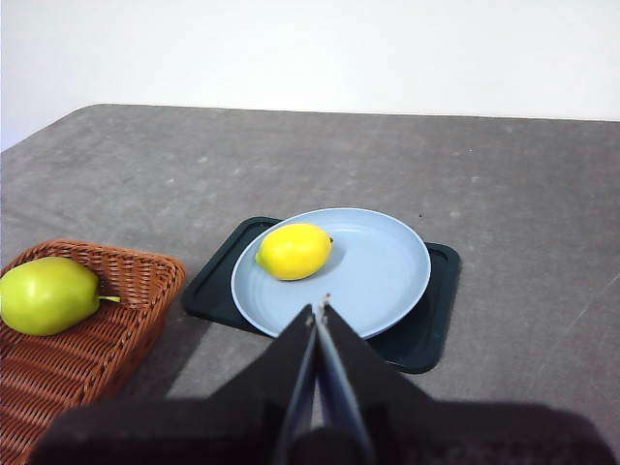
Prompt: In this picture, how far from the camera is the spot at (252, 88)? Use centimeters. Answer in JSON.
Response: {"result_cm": 84.1}

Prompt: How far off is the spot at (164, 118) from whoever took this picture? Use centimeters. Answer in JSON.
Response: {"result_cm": 87.8}

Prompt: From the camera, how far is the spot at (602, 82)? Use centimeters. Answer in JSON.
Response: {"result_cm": 63.9}

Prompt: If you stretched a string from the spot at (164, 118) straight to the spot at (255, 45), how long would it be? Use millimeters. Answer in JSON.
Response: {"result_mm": 241}

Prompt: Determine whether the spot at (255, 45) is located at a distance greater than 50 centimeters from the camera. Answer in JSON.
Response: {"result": true}

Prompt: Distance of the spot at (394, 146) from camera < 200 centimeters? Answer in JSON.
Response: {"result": true}

